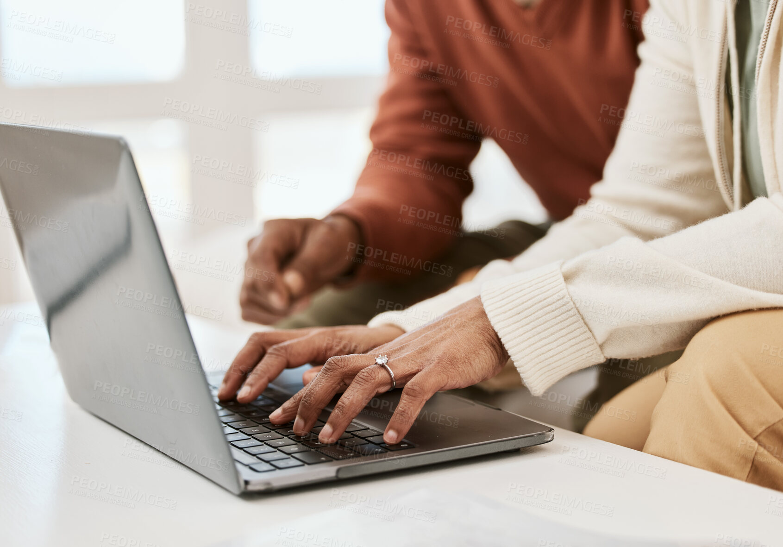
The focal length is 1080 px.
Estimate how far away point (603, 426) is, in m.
0.964
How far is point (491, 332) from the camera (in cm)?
89.1
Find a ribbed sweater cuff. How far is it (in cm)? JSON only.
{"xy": [539, 326], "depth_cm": 88.0}
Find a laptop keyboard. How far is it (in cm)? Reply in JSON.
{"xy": [290, 445], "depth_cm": 77.3}
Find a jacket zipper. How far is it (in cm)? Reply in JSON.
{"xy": [719, 118], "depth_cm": 100.1}
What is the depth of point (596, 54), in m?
1.371
